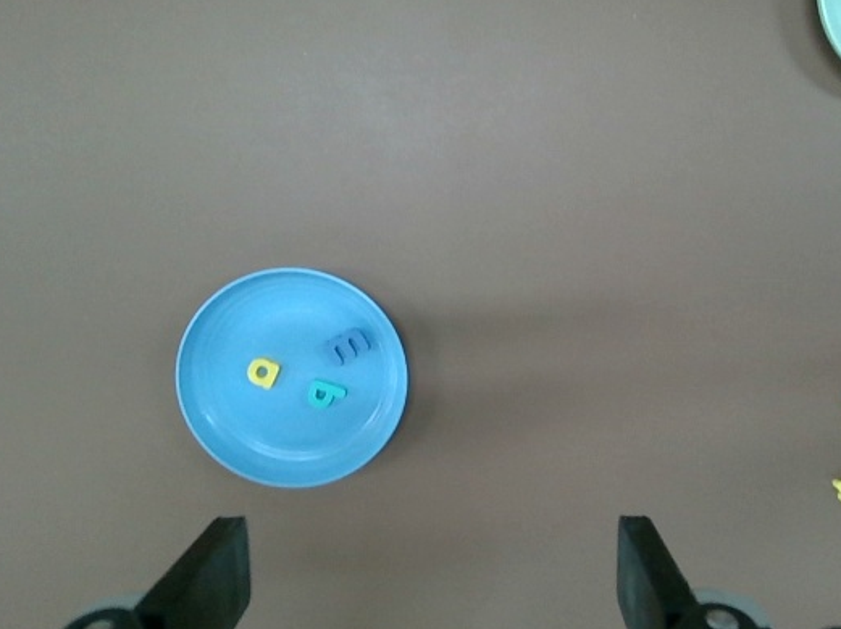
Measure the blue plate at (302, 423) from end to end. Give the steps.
Actual size ≈ 19.8 cm
Endpoints: (176, 377), (407, 377)
Size in pixels = 407 - 176 = 231 px
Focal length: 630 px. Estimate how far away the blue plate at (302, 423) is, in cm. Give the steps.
Depth = focal length · actual size / size in pixels = 630 · 19.8 / 231 = 54.0 cm
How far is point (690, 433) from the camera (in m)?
0.61
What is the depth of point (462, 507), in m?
0.60
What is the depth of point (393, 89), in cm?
53.7
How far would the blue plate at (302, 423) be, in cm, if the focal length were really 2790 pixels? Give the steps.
Depth = focal length · actual size / size in pixels = 2790 · 19.8 / 231 = 239.1 cm
